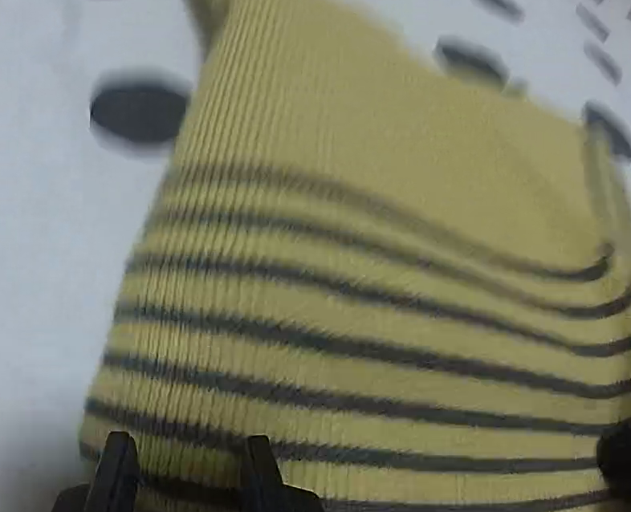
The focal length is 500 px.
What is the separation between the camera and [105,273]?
186 millimetres

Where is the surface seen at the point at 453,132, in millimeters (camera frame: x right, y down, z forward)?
(59, -52, 198)

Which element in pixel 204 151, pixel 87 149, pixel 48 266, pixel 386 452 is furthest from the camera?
pixel 87 149

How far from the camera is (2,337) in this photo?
15.9 cm

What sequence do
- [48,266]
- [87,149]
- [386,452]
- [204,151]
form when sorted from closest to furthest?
1. [386,452]
2. [204,151]
3. [48,266]
4. [87,149]

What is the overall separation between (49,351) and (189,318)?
79 mm

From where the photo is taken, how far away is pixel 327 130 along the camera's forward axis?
0.554 feet

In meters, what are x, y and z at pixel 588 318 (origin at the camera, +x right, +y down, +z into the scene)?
(0.111, 0.020, 0.176)

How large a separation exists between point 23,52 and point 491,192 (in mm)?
266

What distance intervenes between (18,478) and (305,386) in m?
0.11

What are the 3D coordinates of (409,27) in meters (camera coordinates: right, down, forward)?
(0.084, -0.182, 0.366)

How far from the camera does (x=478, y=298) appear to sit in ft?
0.52

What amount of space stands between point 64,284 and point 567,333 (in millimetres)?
196

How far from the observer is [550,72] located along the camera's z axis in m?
0.40

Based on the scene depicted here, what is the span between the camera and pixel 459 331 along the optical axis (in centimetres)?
14.9

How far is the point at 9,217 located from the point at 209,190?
0.11 meters

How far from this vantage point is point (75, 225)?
0.19 meters

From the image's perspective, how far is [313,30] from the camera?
0.20 meters

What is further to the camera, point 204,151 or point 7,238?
point 7,238

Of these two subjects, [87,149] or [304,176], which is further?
[87,149]

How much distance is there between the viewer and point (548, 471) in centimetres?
14.6

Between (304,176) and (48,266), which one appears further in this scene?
(48,266)

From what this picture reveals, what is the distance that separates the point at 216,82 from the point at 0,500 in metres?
0.17
